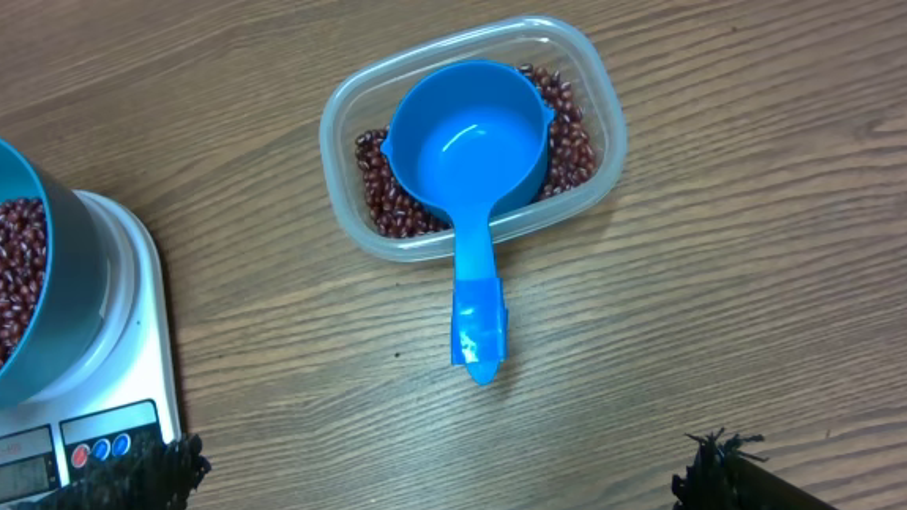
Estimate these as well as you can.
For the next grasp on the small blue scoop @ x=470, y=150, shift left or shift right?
right
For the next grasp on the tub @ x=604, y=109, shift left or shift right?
right
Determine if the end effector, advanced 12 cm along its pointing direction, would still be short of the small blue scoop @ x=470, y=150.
Yes.
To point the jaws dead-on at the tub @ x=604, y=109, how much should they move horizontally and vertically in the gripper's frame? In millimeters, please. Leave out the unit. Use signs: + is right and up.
[85, 42]
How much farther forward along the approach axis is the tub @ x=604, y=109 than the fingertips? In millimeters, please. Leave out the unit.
212
